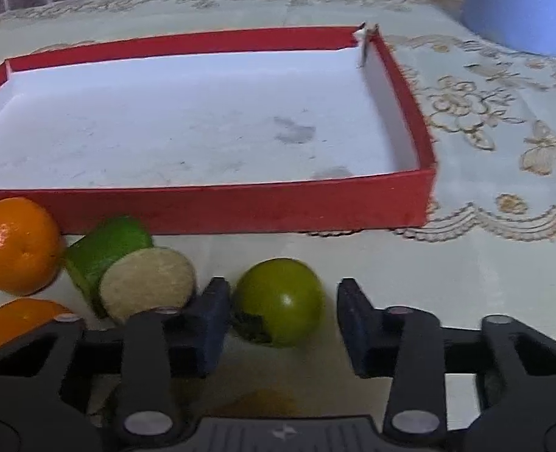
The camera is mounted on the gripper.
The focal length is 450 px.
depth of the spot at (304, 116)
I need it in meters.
0.291

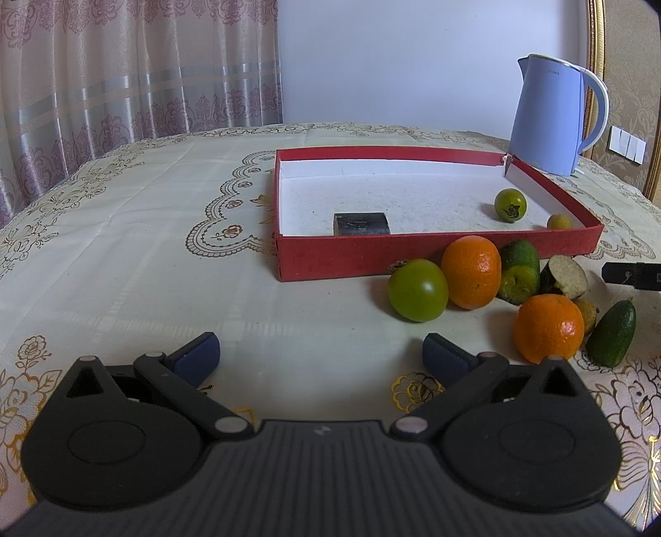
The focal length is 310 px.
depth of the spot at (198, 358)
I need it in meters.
0.116

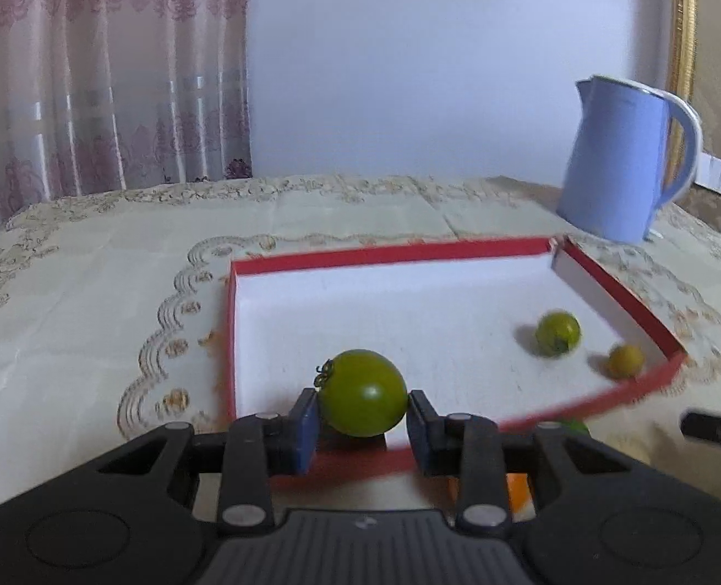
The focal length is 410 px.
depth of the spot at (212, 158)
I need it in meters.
1.188

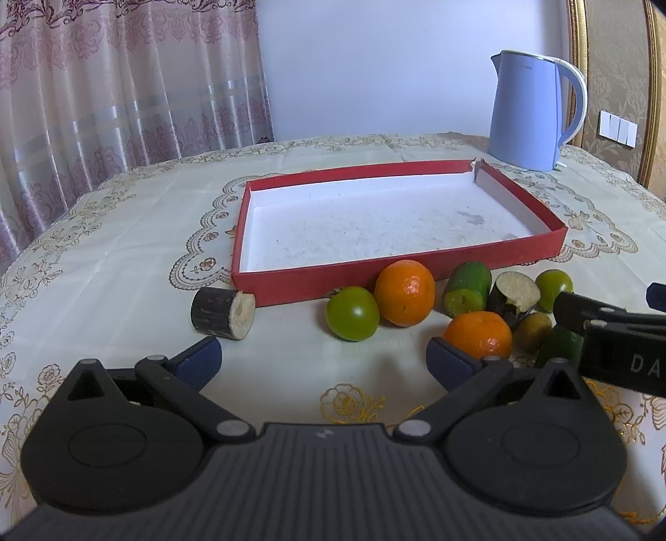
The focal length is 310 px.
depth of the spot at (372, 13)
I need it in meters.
0.859

